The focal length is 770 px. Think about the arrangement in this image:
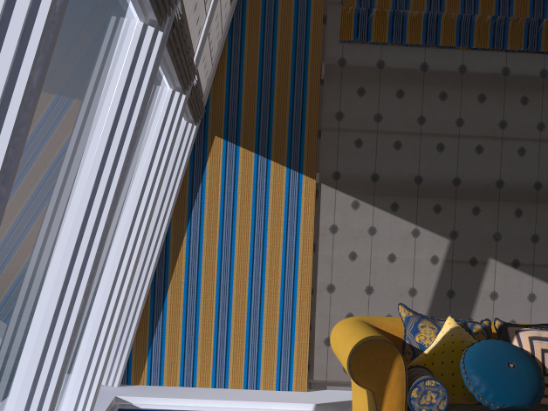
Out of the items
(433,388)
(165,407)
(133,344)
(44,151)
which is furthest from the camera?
(44,151)

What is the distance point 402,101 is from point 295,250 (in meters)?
1.47

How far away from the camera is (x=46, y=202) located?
852 inches

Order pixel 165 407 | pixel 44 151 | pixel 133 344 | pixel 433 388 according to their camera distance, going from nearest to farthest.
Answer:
pixel 433 388 → pixel 165 407 → pixel 133 344 → pixel 44 151

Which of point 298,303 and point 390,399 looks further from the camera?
point 298,303

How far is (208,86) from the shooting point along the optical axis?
6.07 m

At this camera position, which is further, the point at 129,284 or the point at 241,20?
the point at 241,20

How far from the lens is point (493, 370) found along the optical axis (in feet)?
13.6

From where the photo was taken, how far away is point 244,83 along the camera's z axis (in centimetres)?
615

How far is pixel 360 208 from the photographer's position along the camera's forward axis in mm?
6203

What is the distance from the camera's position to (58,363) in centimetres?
305

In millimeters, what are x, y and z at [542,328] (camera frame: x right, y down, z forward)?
(1594, 732, 4607)

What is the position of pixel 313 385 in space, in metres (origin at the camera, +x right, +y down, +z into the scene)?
(0.32, 1.46, 6.23)

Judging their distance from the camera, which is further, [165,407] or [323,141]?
[323,141]

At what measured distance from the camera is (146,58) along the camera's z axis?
10.2 ft

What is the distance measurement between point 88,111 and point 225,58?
16773 mm

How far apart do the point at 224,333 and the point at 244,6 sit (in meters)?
2.59

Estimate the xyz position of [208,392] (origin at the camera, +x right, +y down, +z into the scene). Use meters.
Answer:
(-0.51, 1.44, 5.92)

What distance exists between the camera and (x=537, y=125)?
6.30 meters

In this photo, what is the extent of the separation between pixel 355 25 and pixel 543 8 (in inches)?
57.8

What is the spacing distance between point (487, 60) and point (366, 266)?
1.91m

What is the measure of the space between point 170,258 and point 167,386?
1.01m

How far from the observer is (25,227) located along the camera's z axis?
21.5 metres
